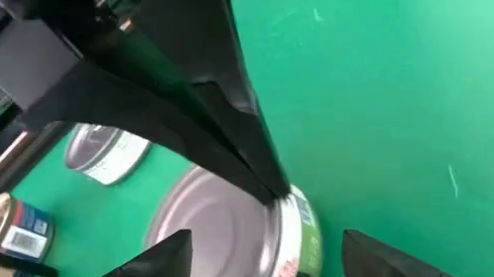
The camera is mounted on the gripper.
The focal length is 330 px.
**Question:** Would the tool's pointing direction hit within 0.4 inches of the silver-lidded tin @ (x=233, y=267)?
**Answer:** no

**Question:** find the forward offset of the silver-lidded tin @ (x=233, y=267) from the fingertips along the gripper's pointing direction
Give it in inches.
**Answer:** 0.3 inches

